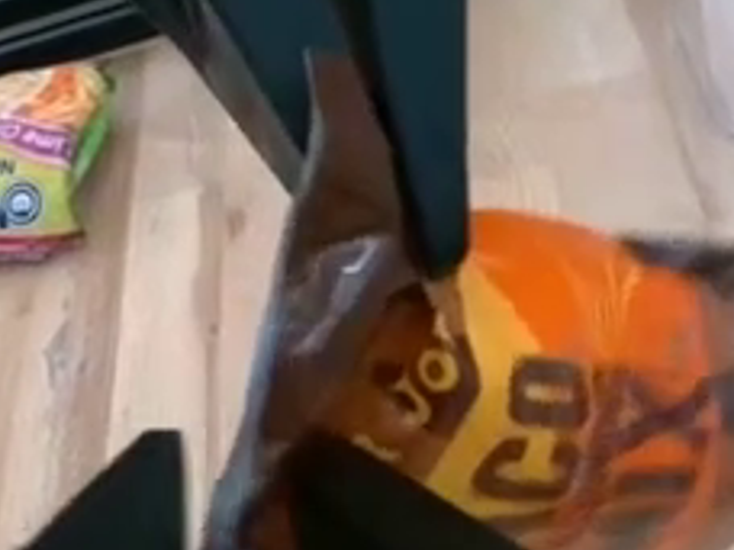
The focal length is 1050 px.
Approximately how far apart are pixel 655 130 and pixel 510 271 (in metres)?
0.348

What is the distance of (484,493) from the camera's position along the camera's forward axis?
0.112m

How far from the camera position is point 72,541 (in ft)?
0.242

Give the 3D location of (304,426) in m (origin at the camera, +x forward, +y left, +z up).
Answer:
(0.101, 0.006, -0.015)

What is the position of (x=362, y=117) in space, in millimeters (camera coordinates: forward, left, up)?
(100, 1, 15)

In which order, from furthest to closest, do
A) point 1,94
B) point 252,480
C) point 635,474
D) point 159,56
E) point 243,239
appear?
point 159,56, point 1,94, point 243,239, point 635,474, point 252,480

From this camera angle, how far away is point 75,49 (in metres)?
0.576

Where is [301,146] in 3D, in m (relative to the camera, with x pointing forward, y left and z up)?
(0.105, 0.007, 0.013)

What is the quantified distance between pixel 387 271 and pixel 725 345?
0.046m

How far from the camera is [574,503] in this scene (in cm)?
11.7

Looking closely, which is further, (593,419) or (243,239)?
(243,239)

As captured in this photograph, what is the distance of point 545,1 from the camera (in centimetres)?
51.2

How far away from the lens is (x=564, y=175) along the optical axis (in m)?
0.444

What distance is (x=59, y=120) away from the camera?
19.22 inches

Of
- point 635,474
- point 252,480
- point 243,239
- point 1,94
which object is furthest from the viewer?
point 1,94

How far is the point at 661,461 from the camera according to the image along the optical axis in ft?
0.400

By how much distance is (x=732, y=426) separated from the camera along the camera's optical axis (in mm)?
127

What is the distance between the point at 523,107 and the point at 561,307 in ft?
1.197

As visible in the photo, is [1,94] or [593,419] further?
[1,94]

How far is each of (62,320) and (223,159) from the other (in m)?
0.110

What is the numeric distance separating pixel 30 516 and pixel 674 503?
12.91 inches

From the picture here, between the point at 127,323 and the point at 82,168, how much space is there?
0.092 metres
